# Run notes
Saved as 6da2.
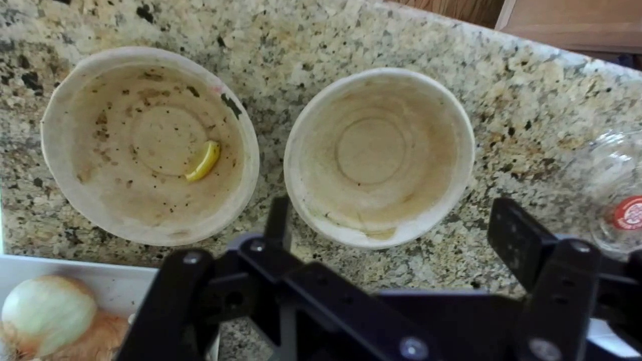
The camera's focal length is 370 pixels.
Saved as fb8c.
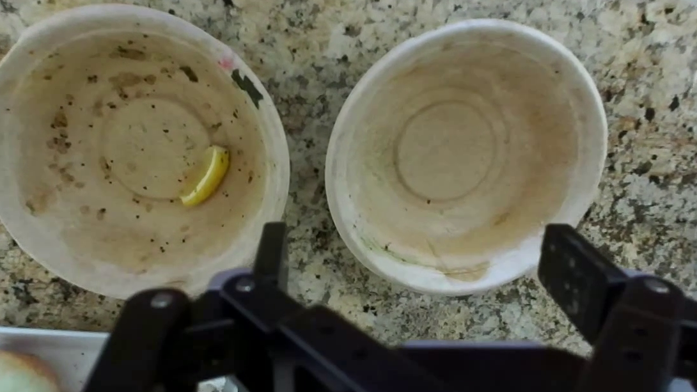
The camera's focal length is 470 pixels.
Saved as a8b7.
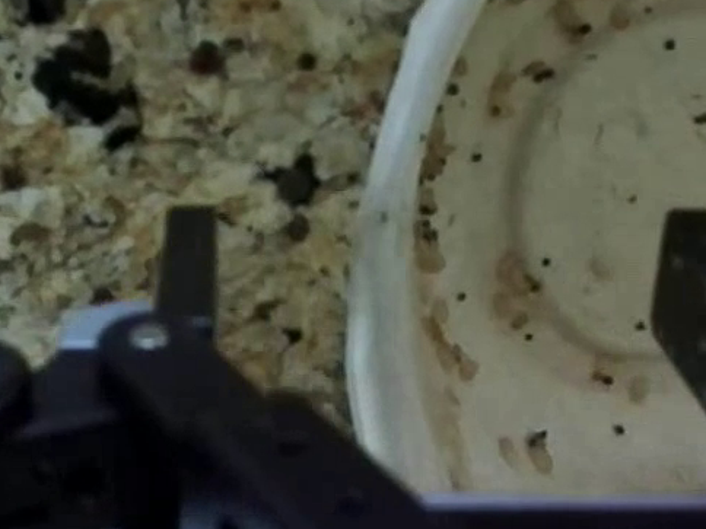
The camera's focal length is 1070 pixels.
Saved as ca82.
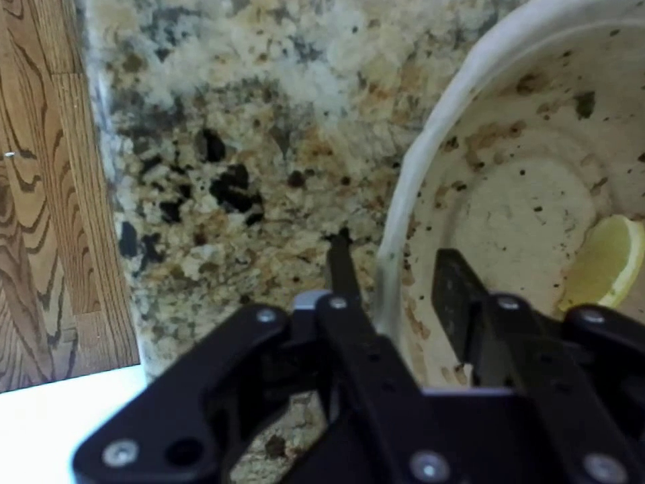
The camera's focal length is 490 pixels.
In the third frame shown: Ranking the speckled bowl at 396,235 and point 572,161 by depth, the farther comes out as point 572,161.
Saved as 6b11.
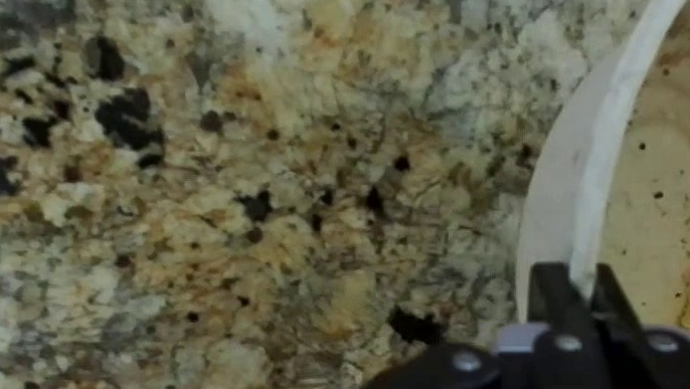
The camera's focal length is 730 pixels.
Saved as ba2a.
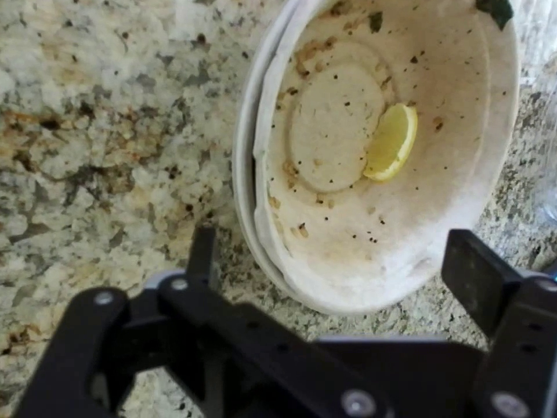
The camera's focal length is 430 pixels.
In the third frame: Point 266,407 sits 10.2 cm from the camera.
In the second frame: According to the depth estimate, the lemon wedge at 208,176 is 35.7 cm from the camera.
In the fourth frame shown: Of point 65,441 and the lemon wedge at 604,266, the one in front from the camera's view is the lemon wedge at 604,266.
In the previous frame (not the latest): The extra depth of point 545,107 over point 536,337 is 18.1 cm.
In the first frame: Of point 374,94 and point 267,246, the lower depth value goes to point 267,246.
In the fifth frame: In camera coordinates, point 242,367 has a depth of 26.8 cm.
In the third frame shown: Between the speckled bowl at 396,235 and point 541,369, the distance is 8.7 cm.
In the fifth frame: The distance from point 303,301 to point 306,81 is 8.1 cm.
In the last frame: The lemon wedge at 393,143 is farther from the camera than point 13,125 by 11.7 cm.
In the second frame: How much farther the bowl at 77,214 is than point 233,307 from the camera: 24.8 cm.
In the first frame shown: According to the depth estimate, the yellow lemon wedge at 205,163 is 41.1 cm from the camera.
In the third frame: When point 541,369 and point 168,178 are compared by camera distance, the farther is point 541,369.
